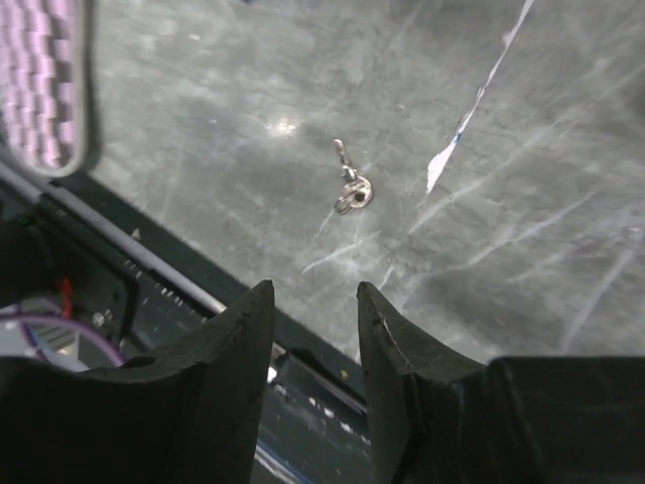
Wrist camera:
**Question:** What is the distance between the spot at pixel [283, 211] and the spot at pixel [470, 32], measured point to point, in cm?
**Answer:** That's roughly 12.1 cm.

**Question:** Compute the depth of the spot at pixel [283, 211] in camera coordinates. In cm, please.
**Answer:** The depth is 21.7 cm.

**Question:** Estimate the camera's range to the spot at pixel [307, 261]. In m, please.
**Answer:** The camera is 0.218 m from the spot at pixel [307, 261].

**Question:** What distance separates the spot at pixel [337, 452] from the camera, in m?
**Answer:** That's 0.243 m.

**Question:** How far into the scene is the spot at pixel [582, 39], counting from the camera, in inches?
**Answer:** About 5.6 in.

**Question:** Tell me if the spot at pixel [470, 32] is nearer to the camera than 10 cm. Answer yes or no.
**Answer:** No.

